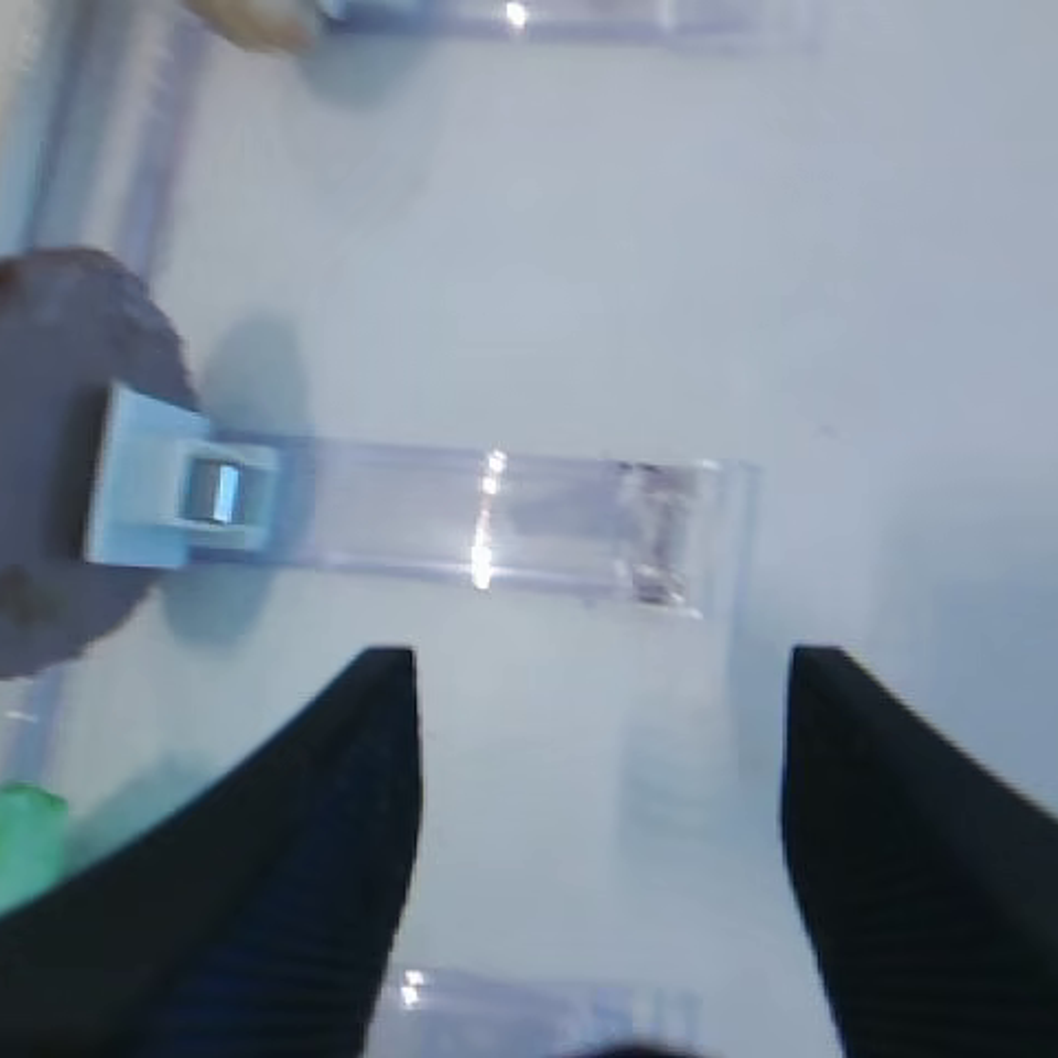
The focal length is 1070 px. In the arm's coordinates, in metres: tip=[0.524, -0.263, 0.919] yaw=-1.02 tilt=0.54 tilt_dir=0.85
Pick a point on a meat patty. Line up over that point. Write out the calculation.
Meat patty: pixel (14, 452)
Where the gripper would land: (691, 677)
Offset right in the image ≈ -0.121 m
Offset up in the image ≈ 0.042 m
Image right, in the arm's axes = (cos(yaw), sin(yaw)) = (cos(-1.02), sin(-1.02)) = (0.523, -0.852)
Image up, in the arm's axes = (-sin(yaw), cos(yaw)) = (0.852, 0.523)
Move = offset right * image right + offset up * image up = -0.121 * (0.523, -0.852) + 0.042 * (0.852, 0.523) = (-0.027, 0.125) m
New position = tip + move = (0.524, -0.263) + (-0.027, 0.125) = (0.497, -0.138) m
Distance to move = sqrt((-0.027)^2 + 0.125^2) = 0.128 m
Lined up to begin with (within 0.02 m)? 0.128 >= 0.02, so no
